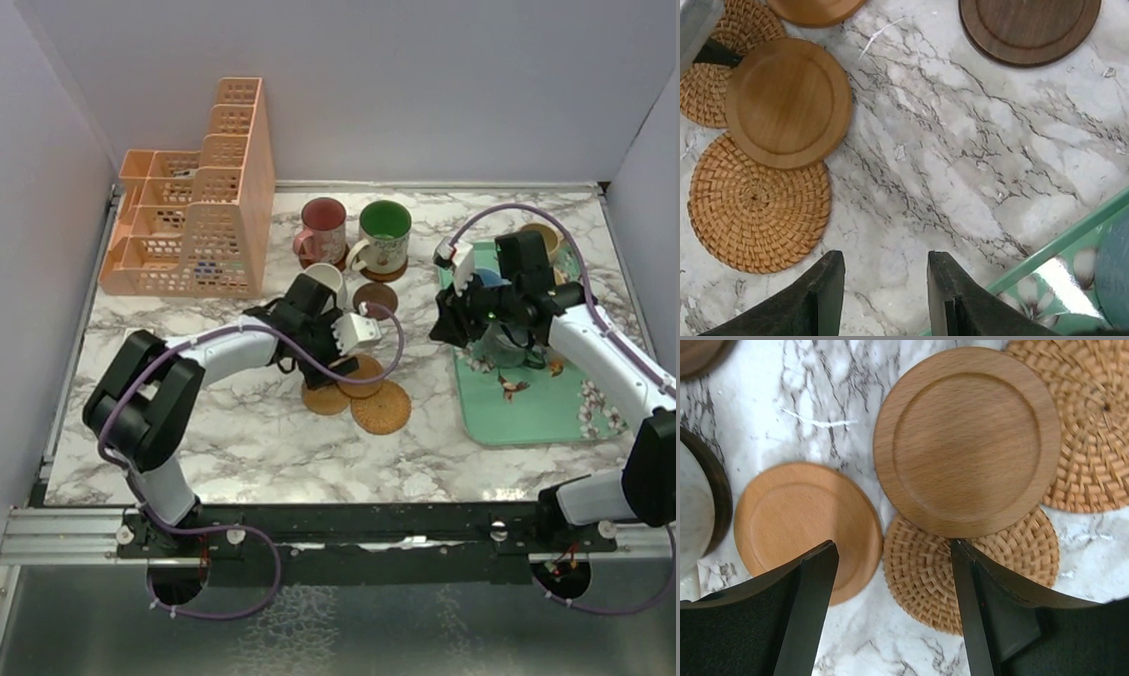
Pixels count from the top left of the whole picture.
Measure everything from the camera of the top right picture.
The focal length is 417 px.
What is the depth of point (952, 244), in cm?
28.0
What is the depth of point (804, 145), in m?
0.288
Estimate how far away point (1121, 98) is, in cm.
26.4
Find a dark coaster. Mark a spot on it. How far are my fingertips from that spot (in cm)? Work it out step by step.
Where the fingertips would meet: pixel (885, 258), depth ≈ 14.9 cm
Dark coaster: pixel (1029, 0), depth ≈ 26.7 cm
Ahead = object depth − fingertip depth = 26.7 − 14.9 = 11.8 cm
Right of the fingertips ≈ 8.8 cm
Down from the fingertips ≈ -15.2 cm
Distance = √(ahead² + right² + down²) = √(11.8² + 8.8² + (-15.2)²) = 21.2 cm
